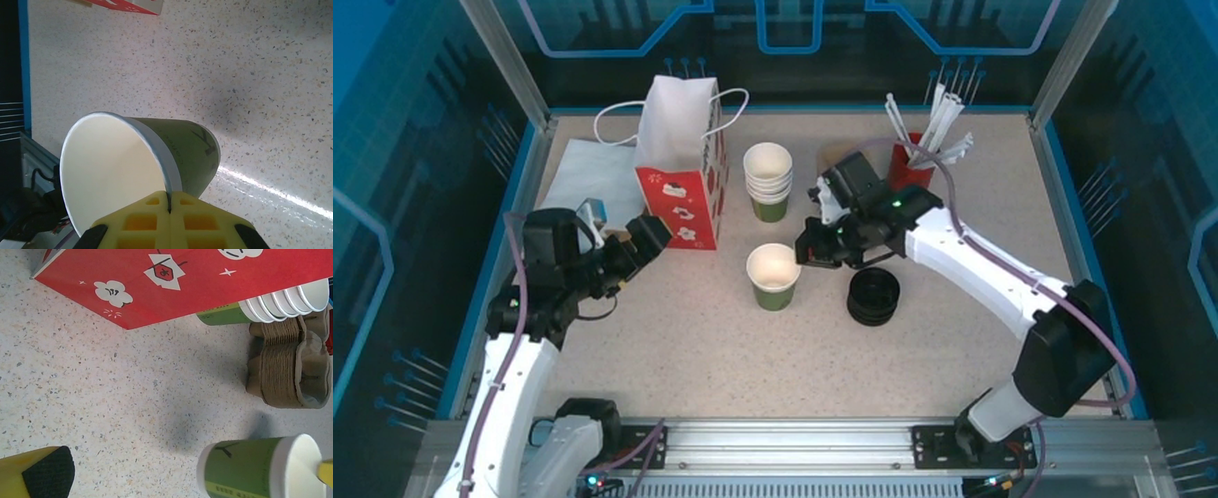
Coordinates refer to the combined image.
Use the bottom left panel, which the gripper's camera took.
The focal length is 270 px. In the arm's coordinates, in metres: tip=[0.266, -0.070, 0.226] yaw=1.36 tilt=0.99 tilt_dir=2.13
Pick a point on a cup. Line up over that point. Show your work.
Cup: pixel (256, 480)
Going straight down, the gripper lands at: (26, 424)
Error right in the image ≈ 0.142 m
Error up in the image ≈ -0.047 m
Image right, in the arm's axes = (cos(yaw), sin(yaw)) = (cos(1.36), sin(1.36)) = (0.209, 0.978)
Image up, in the arm's axes = (-sin(yaw), cos(yaw)) = (-0.978, 0.209)
Move = error right × image right + error up × image up = 0.142 × (0.209, 0.978) + (-0.047) × (-0.978, 0.209) = (0.076, 0.129) m
Goal = tip + move = (0.266, -0.070) + (0.076, 0.129) = (0.342, 0.059) m
Distance to move = √(0.076² + 0.129²) = 0.150 m
Lined up before the move (within 0.02 m)? 0.150 ≥ 0.02, so no
